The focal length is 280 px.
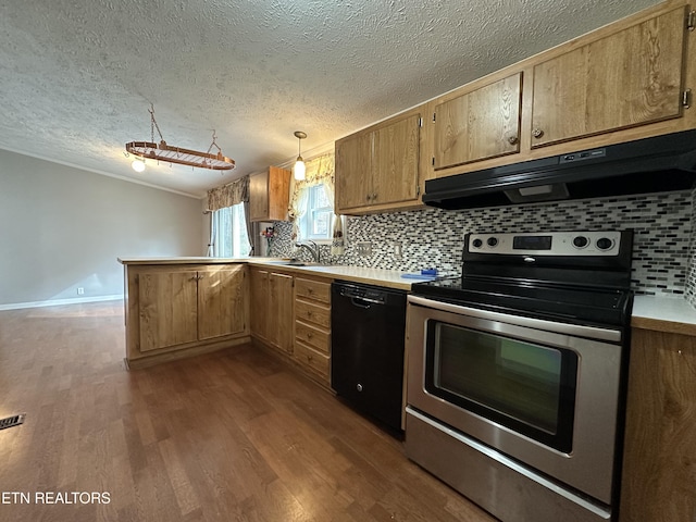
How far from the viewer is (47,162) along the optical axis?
4.87 metres

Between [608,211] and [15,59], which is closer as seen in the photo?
[608,211]

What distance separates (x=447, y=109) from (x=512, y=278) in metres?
1.03

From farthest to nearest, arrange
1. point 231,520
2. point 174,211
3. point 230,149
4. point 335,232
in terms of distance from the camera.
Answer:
1. point 174,211
2. point 230,149
3. point 335,232
4. point 231,520

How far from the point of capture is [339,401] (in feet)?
6.46

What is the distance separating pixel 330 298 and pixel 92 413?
1679mm

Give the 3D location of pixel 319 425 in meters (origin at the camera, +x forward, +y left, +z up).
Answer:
(1.71, 0.18, -1.01)

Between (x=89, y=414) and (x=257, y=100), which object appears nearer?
(x=89, y=414)

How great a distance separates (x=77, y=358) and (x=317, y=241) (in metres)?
2.55

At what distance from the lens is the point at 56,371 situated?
2.36 meters

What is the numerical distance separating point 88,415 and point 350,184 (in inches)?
92.2

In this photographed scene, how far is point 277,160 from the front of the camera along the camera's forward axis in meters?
3.66

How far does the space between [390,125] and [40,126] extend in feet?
14.9

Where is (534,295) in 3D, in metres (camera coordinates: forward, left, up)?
(1.11, -0.74, -0.14)

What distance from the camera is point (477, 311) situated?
1.15 metres

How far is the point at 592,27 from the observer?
1.33 meters

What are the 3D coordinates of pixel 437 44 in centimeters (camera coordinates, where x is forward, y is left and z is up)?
(149, -48, 117)

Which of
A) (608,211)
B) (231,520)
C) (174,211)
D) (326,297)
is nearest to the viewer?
(231,520)

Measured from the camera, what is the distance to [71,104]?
2828 millimetres

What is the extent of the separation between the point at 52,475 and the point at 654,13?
10.4 feet

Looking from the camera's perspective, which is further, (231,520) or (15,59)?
(15,59)

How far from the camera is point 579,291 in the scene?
1.21m

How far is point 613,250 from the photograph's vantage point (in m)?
1.25
